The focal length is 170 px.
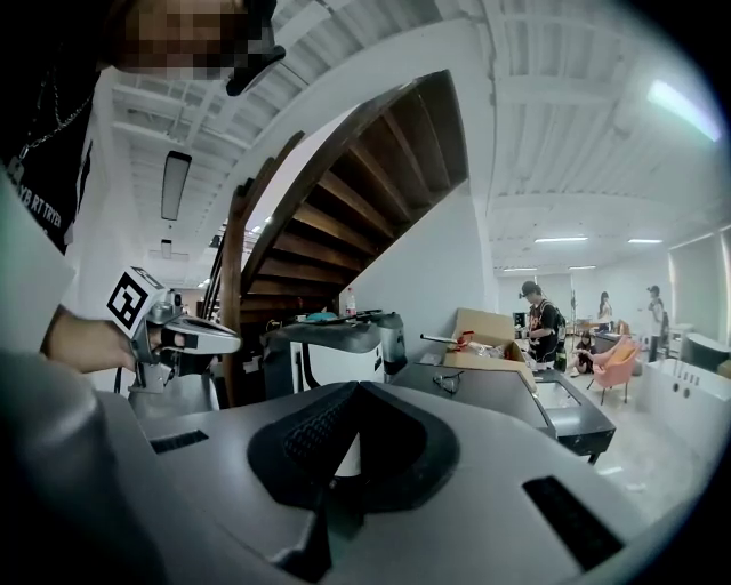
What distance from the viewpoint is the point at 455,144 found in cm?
111.5

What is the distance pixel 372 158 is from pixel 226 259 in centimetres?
145.4

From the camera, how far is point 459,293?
168.5 cm

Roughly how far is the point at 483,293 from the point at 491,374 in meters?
1.17

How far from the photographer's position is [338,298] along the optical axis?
244.6cm

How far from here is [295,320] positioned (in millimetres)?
1137

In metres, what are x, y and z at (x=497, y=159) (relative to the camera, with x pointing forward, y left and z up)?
(1.018, -1.147, 1.159)

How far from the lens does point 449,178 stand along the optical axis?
154.1 centimetres

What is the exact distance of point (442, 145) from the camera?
114.6 centimetres

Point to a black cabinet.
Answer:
(548,406)

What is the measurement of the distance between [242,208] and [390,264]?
5.394 feet

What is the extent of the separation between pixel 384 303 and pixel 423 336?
947 millimetres

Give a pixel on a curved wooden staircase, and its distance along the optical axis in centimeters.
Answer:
(344, 207), 123.6 centimeters

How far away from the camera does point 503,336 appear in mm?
1321

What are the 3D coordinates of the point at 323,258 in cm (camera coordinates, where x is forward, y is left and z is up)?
(159.9, 37.9, 34.2)

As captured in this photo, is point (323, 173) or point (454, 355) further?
point (454, 355)

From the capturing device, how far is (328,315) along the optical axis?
1.14m

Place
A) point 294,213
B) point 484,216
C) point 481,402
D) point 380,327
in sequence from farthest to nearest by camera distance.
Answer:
point 484,216 → point 380,327 → point 294,213 → point 481,402

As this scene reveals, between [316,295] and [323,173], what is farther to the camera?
[316,295]
